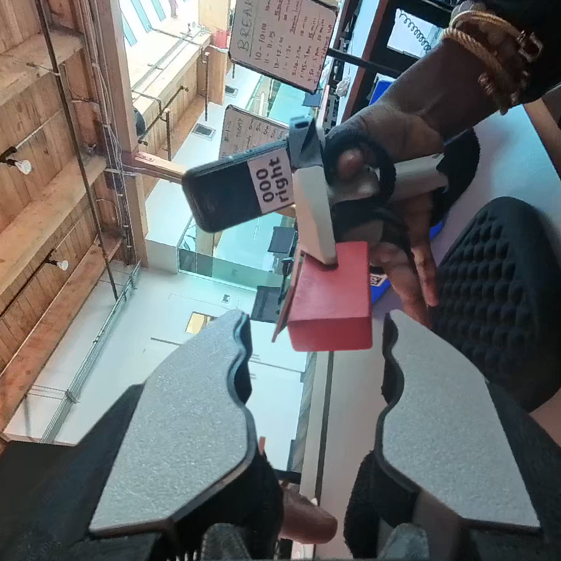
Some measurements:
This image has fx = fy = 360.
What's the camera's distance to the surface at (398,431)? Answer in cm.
7.1 cm.

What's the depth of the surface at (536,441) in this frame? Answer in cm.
That's 6.5 cm.

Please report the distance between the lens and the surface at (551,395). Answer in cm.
18.6 cm from the camera.

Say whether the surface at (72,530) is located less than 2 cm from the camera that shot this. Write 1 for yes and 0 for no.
0

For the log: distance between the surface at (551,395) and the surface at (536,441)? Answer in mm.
Straight line: 163 mm.

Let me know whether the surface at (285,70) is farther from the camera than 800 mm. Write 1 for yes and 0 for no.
1

